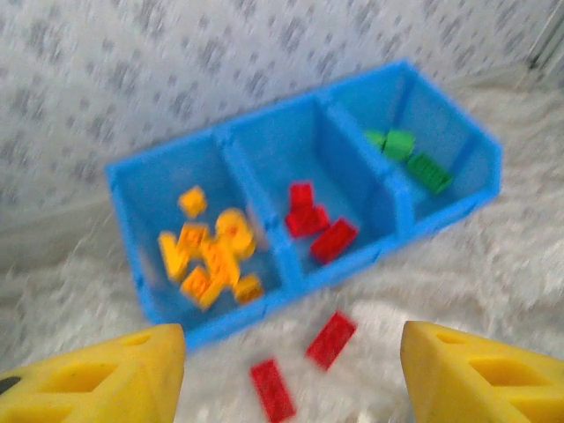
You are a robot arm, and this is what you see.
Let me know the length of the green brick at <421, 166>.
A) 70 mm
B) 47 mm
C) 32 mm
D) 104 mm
A)
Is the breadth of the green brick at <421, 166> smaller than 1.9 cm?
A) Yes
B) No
B)
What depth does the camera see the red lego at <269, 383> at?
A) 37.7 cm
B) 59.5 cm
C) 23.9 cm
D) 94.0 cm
A)
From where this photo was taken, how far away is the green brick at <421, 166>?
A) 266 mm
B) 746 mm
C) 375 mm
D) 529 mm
D)
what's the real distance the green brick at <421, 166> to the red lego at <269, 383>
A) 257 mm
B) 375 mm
B)
